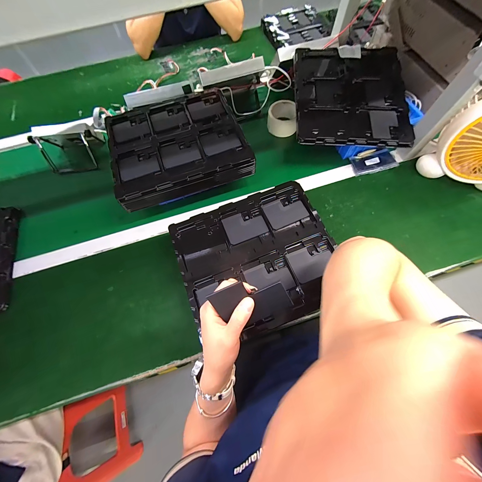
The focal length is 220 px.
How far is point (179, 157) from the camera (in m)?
0.52
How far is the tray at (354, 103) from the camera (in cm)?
57.3
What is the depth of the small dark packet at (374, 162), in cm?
60.7
